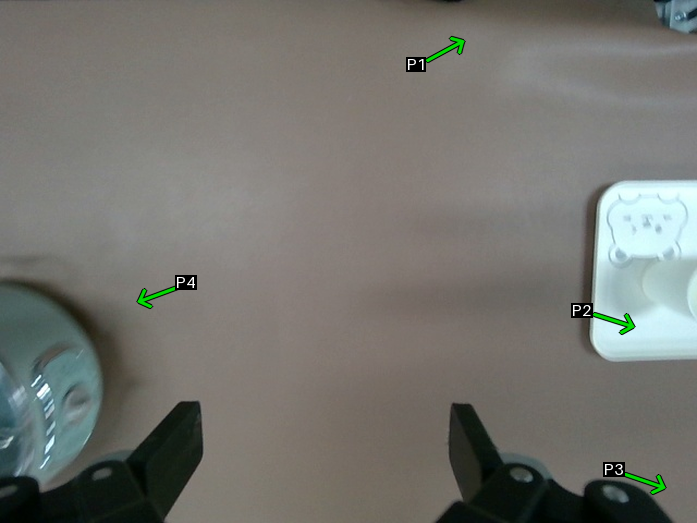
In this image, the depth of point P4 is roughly 51.2 centimeters.
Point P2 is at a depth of 53.7 centimeters.
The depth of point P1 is 49.3 centimeters.
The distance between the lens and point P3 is 56.6 centimeters.
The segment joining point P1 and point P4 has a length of 49.5 centimeters.
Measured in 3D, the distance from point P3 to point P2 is 23.1 centimeters.
